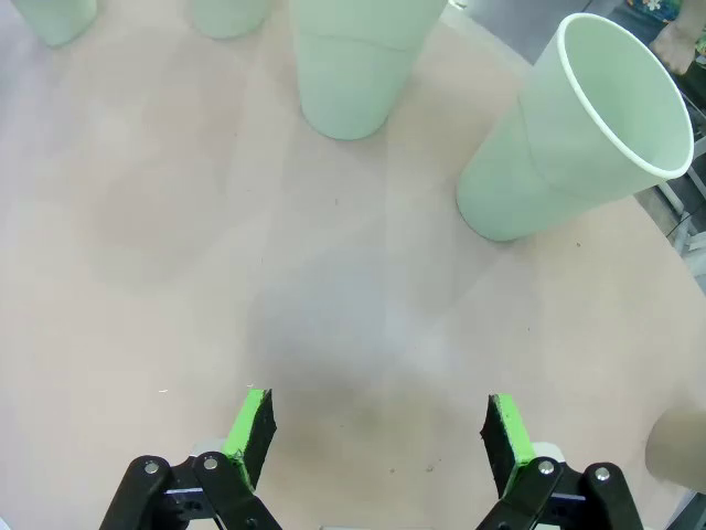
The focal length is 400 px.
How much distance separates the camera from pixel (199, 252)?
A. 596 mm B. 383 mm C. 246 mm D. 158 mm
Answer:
C
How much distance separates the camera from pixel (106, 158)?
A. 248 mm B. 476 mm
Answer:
A
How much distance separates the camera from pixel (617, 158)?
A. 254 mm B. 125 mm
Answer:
B
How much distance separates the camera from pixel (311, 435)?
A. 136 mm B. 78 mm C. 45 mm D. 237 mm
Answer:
D
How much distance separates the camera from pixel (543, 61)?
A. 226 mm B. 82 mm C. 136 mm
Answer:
C
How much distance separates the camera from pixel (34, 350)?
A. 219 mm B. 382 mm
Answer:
A
